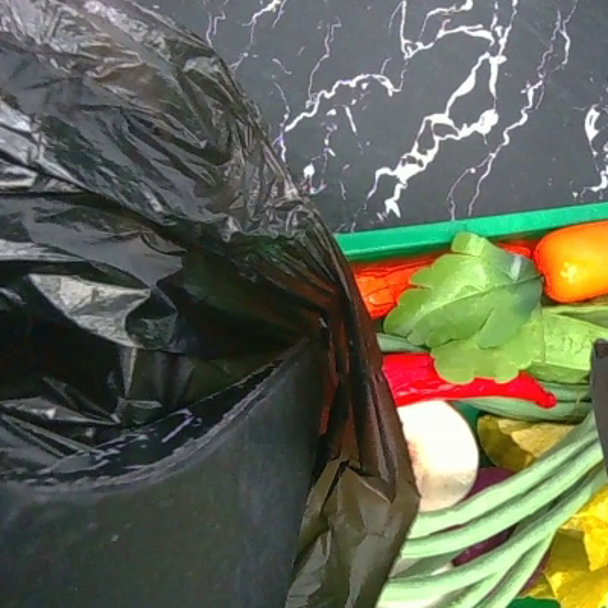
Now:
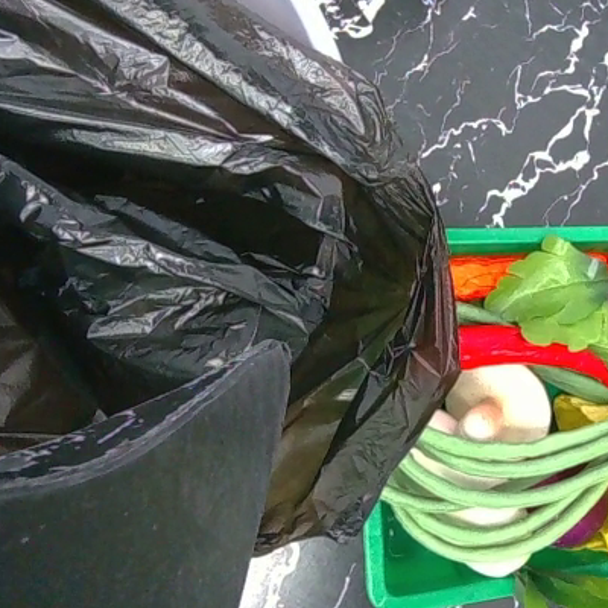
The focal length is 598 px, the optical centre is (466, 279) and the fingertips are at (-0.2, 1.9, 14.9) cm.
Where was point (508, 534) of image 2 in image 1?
out of view
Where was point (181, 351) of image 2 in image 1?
out of view
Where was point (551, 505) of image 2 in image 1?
[488, 578]
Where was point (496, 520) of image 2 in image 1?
[424, 605]
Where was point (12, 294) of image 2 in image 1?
out of view
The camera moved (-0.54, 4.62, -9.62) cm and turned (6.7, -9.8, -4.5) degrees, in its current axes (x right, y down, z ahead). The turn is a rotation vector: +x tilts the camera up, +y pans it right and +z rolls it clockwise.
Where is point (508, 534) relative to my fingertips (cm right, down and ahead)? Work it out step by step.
Same point in image 1: out of view, so can't triangulate
Depth ≈ 36.6 cm
Right of the camera = (x − centre x) × depth ÷ focal length = (508 − 466) × 36.6 ÷ 598 = 2.6 cm
Down from the camera = (y − centre y) × depth ÷ focal length = (534 − 279) × 36.6 ÷ 598 = 15.6 cm
From the fingertips = (right, down, depth) − fingertips = (2.6, 15.6, 36.6) − (-0.2, 1.9, 14.9) = (2.8, 13.7, 21.7) cm
Between the fingers? no
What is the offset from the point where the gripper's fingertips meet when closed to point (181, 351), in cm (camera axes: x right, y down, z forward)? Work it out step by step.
Same point in image 1: out of view, so can't triangulate
Depth ≈ 17.9 cm
Right of the camera = (x − centre x) × depth ÷ focal length = (181 − 466) × 17.9 ÷ 598 = -8.5 cm
Down from the camera = (y − centre y) × depth ÷ focal length = (351 − 279) × 17.9 ÷ 598 = 2.2 cm
From the fingertips = (right, down, depth) − fingertips = (-8.5, 2.2, 17.9) − (-0.2, 1.9, 14.9) = (-8.3, 0.3, 3.0) cm
Between the fingers? no
